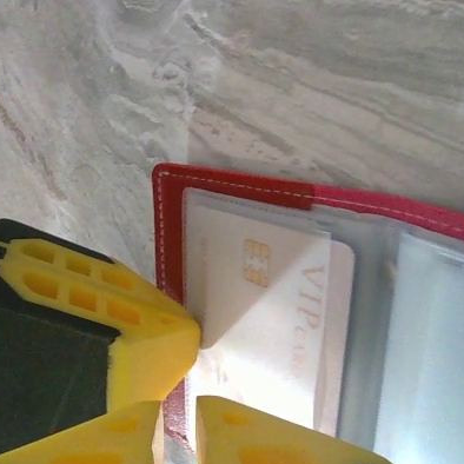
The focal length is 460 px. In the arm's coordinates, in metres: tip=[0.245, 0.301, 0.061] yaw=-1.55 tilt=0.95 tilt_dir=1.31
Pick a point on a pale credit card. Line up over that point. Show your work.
Pale credit card: pixel (269, 285)
Where the gripper would land: (301, 364)
Gap right in the image ≈ -0.011 m
Gap up in the image ≈ 0.018 m
Image right, in the arm's axes = (cos(yaw), sin(yaw)) = (cos(-1.55), sin(-1.55)) = (0.021, -1.000)
Image up, in the arm's axes = (-sin(yaw), cos(yaw)) = (1.000, 0.021)
Move = gap right × image right + gap up × image up = -0.011 × (0.021, -1.000) + 0.018 × (1.000, 0.021) = (0.018, 0.011) m
Goal = tip + move = (0.245, 0.301) + (0.018, 0.011) = (0.263, 0.312) m
Length of the move = √(0.018² + 0.011²) = 0.021 m
Already lined up (within 0.02 m)? 0.021 ≥ 0.02, so no
